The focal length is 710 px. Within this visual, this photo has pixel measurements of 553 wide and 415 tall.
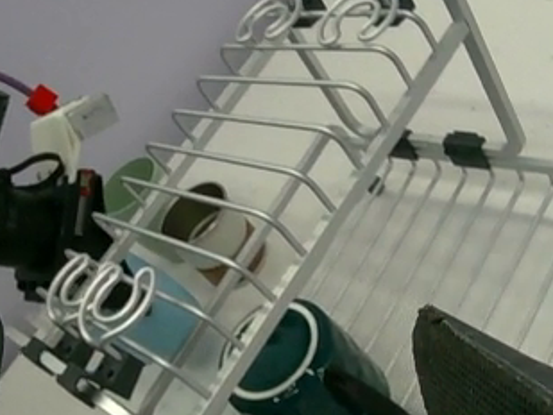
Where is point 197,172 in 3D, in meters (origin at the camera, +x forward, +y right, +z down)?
(0.861, -0.098, -0.043)

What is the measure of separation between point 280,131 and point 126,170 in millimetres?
187

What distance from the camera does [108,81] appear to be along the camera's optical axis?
0.86m

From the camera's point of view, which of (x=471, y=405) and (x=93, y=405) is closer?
(x=471, y=405)

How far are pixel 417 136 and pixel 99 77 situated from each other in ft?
1.47

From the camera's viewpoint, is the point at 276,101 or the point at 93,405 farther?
the point at 276,101

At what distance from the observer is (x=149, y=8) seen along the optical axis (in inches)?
34.47

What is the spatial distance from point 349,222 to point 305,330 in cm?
24.3

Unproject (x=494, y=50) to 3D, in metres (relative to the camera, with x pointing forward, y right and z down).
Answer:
(0.710, 0.211, -0.153)

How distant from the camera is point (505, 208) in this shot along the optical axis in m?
0.58

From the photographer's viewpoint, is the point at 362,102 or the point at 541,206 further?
the point at 362,102

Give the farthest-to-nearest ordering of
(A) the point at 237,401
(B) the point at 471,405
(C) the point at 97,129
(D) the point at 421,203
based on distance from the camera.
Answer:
(D) the point at 421,203
(C) the point at 97,129
(A) the point at 237,401
(B) the point at 471,405

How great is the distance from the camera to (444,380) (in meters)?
0.13

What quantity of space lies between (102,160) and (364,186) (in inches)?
21.96

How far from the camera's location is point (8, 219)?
458 mm

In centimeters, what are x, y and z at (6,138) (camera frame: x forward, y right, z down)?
(79.2, -31.4, -8.0)

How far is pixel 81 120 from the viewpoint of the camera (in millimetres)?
500

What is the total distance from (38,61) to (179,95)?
20.0 cm

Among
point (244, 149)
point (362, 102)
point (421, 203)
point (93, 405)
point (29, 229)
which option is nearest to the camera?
point (93, 405)

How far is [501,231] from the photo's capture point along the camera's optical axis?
1.869 feet

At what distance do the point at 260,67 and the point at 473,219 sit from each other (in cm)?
21.7

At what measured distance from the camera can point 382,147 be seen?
1.287 feet

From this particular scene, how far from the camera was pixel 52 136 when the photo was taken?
49.3 cm
